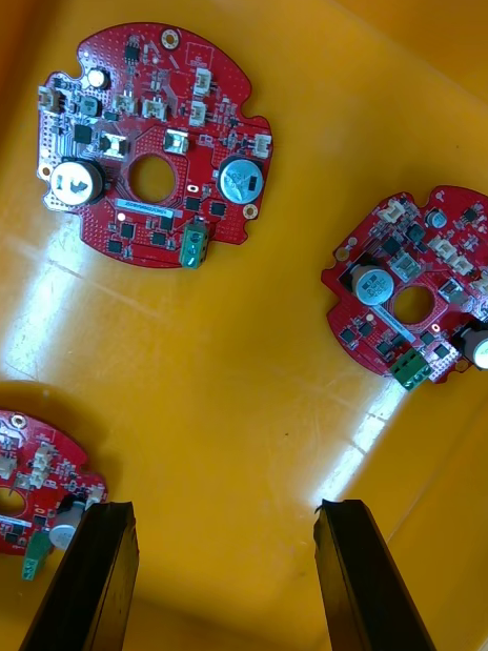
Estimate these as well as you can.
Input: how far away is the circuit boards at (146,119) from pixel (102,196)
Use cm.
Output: about 3.5 cm
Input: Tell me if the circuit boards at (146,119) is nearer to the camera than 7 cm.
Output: no
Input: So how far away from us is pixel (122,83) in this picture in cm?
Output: about 15.0 cm
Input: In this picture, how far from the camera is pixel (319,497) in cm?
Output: about 22.4 cm
